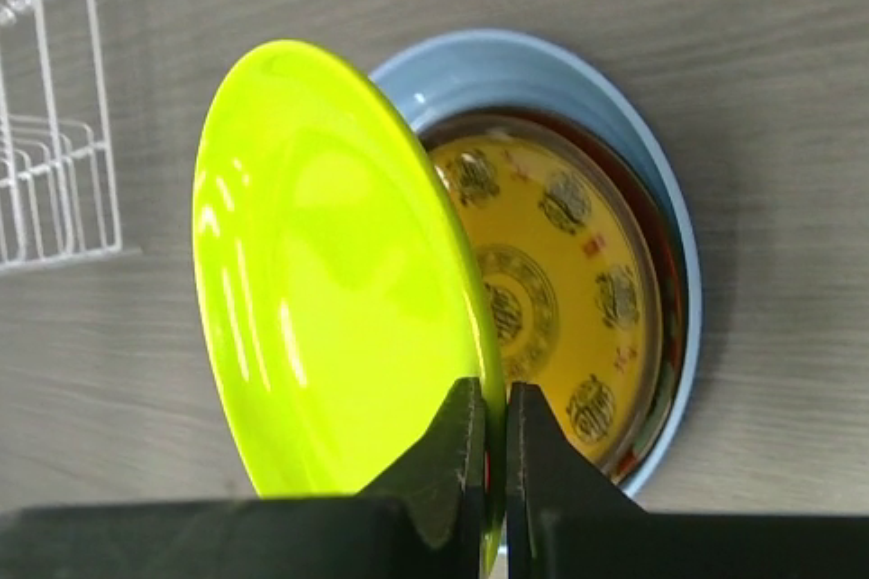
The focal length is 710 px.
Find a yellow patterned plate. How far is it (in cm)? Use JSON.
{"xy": [554, 231], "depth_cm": 25.7}
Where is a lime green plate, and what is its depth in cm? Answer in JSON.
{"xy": [345, 316], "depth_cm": 20.0}
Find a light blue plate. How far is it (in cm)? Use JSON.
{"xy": [453, 73], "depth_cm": 27.4}
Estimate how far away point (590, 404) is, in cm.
25.3
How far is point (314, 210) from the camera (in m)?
0.20
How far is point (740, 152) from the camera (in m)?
0.23
